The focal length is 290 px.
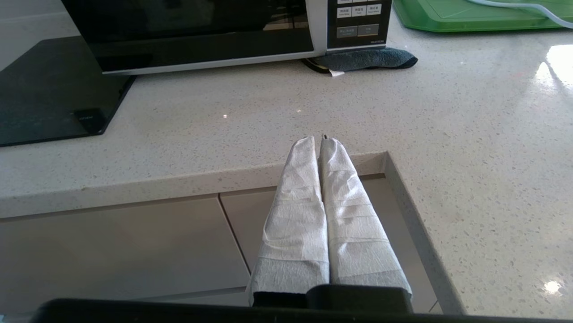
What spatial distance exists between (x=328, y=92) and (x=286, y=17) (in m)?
0.129

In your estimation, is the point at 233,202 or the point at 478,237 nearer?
the point at 478,237

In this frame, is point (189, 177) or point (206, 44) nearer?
point (189, 177)

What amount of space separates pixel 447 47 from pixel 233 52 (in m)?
0.382

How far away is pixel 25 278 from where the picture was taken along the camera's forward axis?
0.479 metres

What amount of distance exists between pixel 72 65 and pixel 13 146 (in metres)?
0.239

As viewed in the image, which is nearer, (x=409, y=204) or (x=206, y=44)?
(x=409, y=204)

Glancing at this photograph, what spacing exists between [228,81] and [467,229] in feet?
1.344

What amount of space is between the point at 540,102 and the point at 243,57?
0.439 meters

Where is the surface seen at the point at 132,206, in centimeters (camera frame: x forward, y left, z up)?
(38.7, 21.2, -6.0)

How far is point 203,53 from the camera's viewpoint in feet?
1.551

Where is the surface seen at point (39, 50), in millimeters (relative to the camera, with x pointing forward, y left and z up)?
(657, 577, 259)

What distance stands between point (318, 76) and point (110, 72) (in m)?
0.355

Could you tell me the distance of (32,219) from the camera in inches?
14.88

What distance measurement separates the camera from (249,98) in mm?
455

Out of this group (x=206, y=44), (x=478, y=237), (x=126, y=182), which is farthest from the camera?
(x=206, y=44)

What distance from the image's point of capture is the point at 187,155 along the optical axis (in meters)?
0.374

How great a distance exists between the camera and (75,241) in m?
0.419

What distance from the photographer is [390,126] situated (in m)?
0.381

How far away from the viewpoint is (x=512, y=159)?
321 mm

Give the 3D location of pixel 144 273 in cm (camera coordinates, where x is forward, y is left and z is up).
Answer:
(50.4, 25.5, -19.8)

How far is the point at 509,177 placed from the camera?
0.304 m

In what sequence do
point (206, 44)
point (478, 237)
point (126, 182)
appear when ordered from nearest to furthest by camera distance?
point (478, 237), point (126, 182), point (206, 44)
